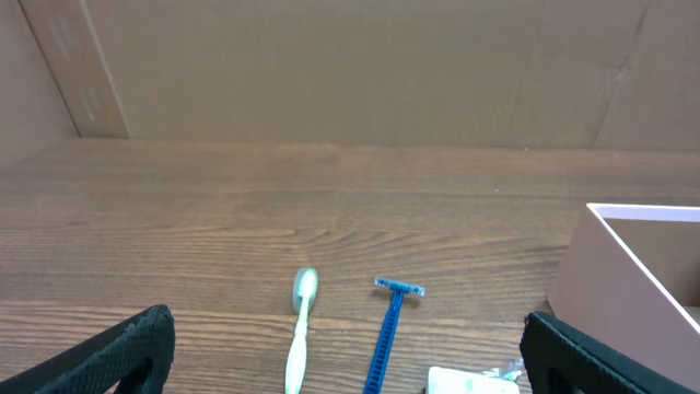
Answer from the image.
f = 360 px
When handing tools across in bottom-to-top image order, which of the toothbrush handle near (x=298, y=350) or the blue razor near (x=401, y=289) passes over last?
the blue razor
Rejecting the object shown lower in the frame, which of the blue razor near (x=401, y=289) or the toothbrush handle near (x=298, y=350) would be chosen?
the blue razor
